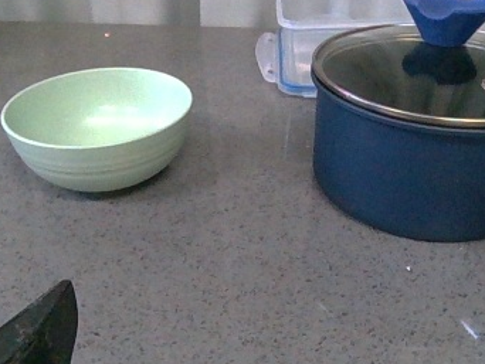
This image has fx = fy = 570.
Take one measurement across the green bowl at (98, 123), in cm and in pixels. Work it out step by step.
True span ≈ 12.1 cm
Edges: (7, 136), (188, 125)
Span in pixels = sqrt((188 - 7)^2 + (136 - 125)^2) = 181 px
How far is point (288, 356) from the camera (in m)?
0.285
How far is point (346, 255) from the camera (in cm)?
35.2
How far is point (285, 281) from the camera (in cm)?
33.2
